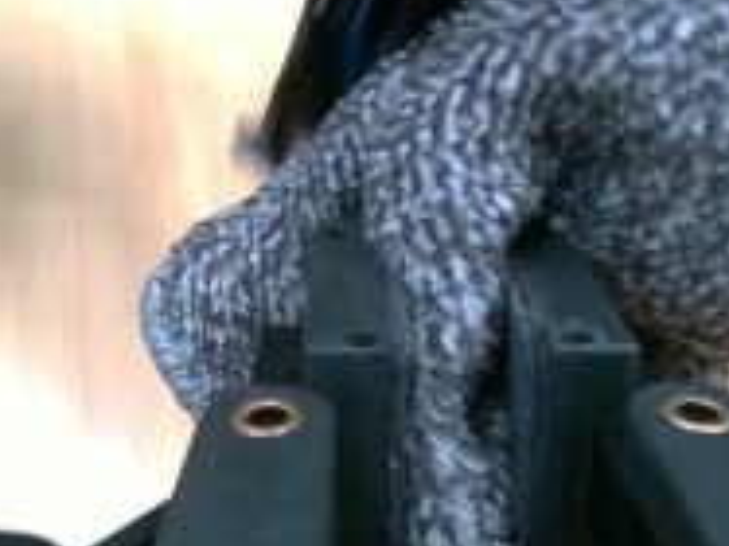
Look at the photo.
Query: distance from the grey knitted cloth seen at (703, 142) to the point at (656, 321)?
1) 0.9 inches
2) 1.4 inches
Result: 1
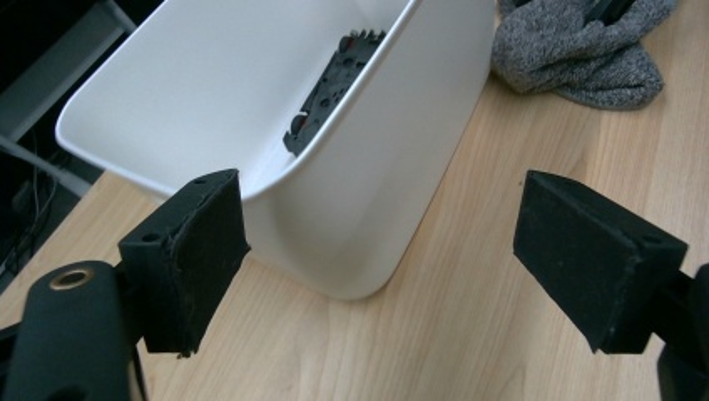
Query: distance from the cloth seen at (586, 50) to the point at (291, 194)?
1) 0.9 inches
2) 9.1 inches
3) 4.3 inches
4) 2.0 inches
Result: 2
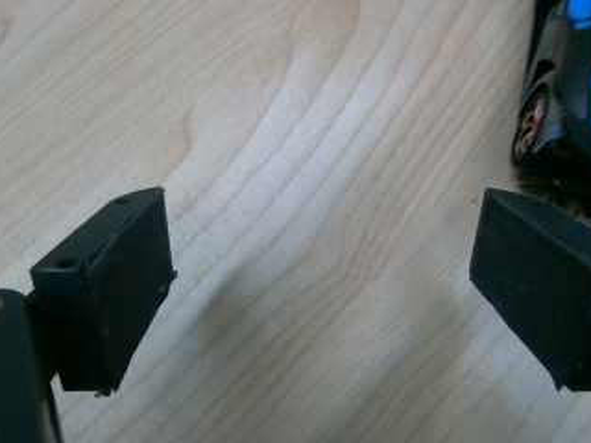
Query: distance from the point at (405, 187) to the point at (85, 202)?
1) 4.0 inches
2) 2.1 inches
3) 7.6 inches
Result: 1
